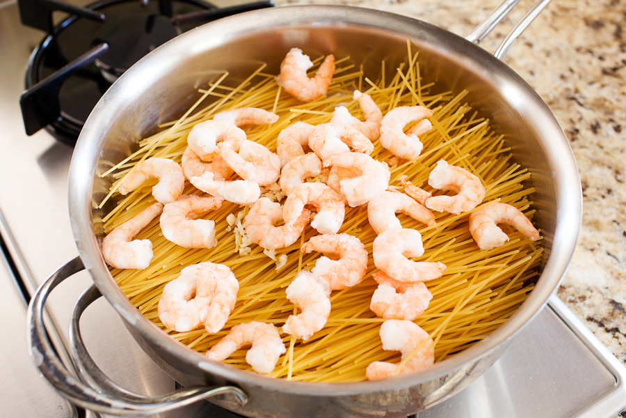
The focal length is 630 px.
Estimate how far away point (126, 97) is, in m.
0.421
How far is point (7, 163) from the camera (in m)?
0.486
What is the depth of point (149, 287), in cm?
39.2
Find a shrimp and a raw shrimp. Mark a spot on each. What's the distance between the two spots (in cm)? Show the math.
Shrimp: at (199, 298), depth ~ 35.7 cm
Raw shrimp: at (258, 342), depth ~ 34.8 cm
Gap across the image ~ 4.1 cm
Depth gap = 35.7 - 34.8 = 0.9 cm
Straight-line distance = sqrt(gap across the image**2 + depth gap**2) = sqrt(4.1**2 + 0.9**2) = 4.2 cm
